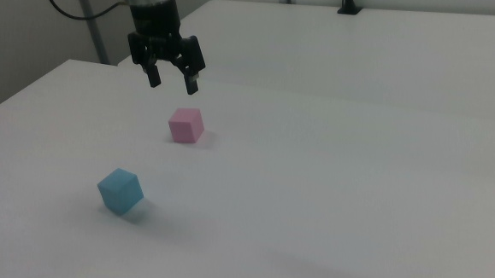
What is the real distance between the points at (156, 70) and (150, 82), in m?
0.024
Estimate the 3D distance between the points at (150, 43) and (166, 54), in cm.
3.6
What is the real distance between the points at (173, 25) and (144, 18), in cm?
4.8
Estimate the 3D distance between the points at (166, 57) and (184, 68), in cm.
4.1
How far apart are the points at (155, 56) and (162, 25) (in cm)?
8.0
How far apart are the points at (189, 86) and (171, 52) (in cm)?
6.6
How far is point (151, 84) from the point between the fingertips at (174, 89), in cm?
4.7
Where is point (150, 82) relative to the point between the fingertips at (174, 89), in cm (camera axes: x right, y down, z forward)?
-4.6, -1.3, 1.0
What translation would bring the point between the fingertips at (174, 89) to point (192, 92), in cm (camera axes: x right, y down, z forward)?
3.7, 0.8, -3.1
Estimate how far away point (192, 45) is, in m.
0.859
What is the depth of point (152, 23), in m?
0.840
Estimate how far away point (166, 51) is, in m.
0.872
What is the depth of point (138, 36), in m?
0.916
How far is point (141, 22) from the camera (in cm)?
84.4
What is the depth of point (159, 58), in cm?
90.2
